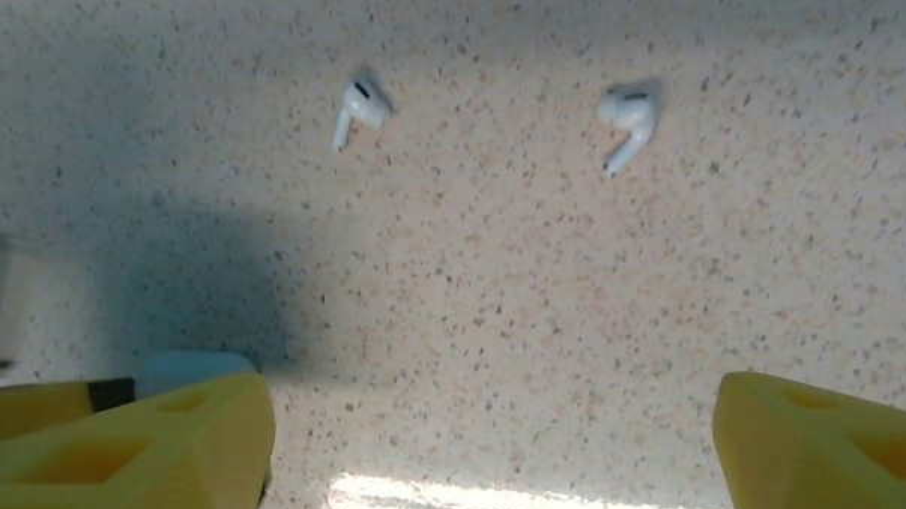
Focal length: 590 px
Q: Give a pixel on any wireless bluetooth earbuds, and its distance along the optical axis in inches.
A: [358, 107], 10 inches
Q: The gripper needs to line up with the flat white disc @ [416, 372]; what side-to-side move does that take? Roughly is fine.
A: I don't see the flat white disc anywhere in the frame.
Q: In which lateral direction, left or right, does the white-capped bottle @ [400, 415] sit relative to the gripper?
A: This image doesn't seem to have a white-capped bottle in it.
